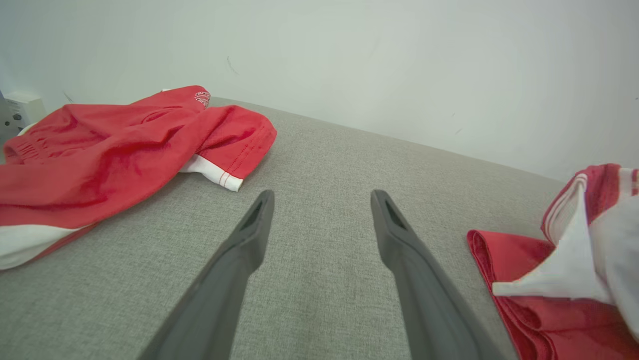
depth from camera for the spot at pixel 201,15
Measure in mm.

about 493 millimetres

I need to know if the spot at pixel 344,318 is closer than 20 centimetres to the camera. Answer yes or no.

yes

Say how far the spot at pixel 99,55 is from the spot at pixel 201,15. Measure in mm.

about 281 millimetres

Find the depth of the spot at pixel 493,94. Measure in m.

about 0.528 metres

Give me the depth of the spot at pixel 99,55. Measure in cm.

about 54.4 centimetres

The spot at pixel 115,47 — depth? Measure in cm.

about 53.4 centimetres

